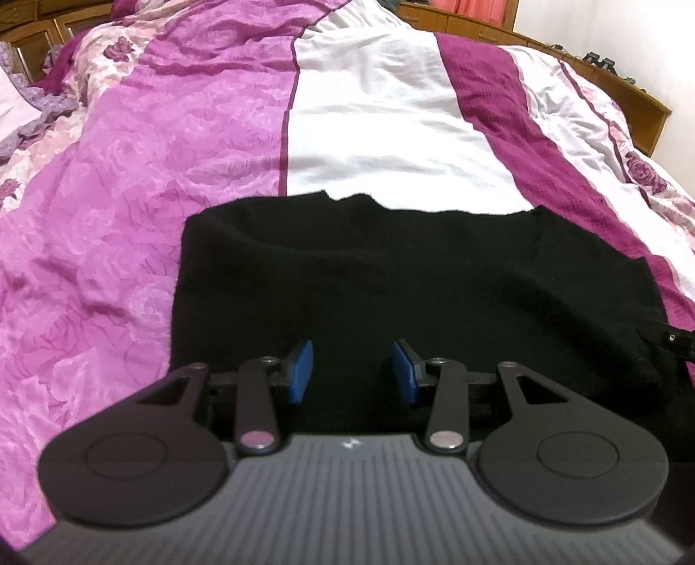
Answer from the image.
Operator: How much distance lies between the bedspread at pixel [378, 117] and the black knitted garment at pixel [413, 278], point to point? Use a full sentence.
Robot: The segment joining the bedspread at pixel [378, 117] and the black knitted garment at pixel [413, 278] has a length of 32.7cm.
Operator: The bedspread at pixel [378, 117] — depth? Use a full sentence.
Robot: In camera coordinates, the bedspread at pixel [378, 117] has a depth of 44.3cm.
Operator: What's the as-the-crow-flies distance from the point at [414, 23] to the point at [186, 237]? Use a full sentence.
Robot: The estimated distance from the point at [186, 237] to the point at [414, 23] is 215.8cm.
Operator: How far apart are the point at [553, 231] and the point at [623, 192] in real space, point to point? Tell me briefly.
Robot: The point at [553, 231] and the point at [623, 192] are 33.1cm apart.
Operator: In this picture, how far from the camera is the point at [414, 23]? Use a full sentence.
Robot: The z-distance from the camera to the point at [414, 23] is 161.5cm.
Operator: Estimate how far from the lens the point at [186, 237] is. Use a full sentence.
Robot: From where the picture was taken, the point at [186, 237] is about 20.6cm away.
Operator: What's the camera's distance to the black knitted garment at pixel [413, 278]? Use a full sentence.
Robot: The black knitted garment at pixel [413, 278] lies at roughly 21.0cm from the camera.
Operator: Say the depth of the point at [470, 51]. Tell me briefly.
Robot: From the lens, the point at [470, 51] is about 49.0cm away.
